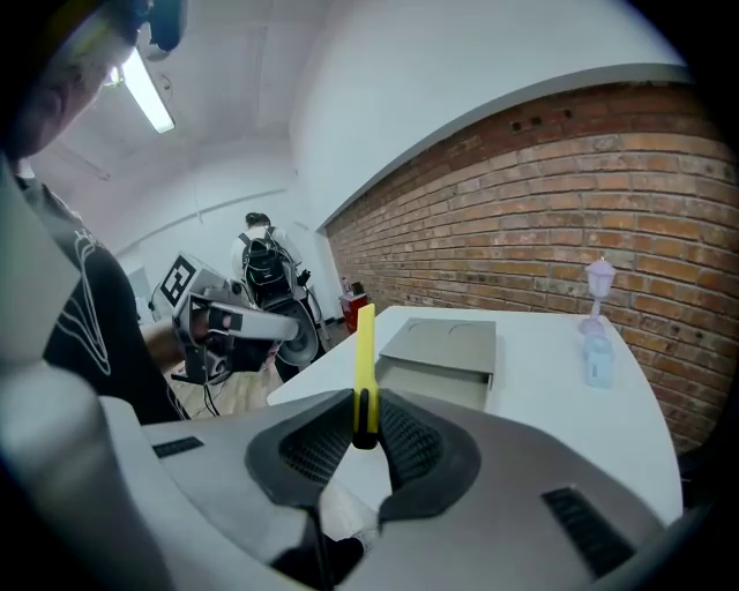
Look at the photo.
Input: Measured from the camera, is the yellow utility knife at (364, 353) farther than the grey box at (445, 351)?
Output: no
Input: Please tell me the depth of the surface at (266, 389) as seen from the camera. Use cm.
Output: It's roughly 151.2 cm from the lens.
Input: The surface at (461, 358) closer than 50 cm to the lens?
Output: yes
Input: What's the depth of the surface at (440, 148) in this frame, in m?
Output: The camera is 0.611 m from the surface at (440, 148).
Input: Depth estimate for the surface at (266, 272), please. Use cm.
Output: Roughly 101.6 cm.
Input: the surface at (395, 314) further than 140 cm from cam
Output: no
